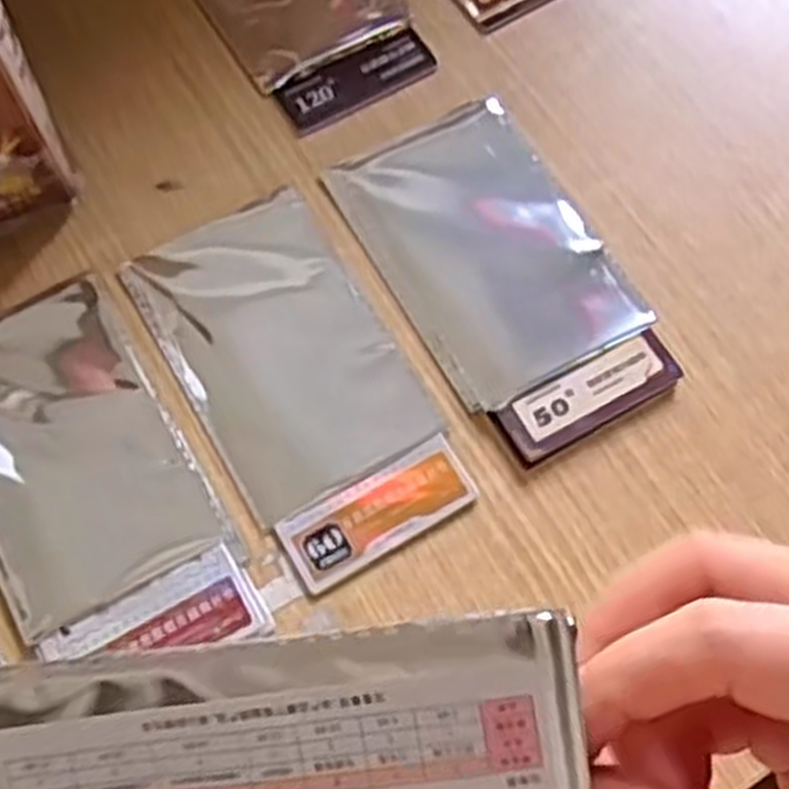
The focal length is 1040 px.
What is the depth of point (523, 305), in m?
0.387
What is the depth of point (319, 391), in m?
0.374
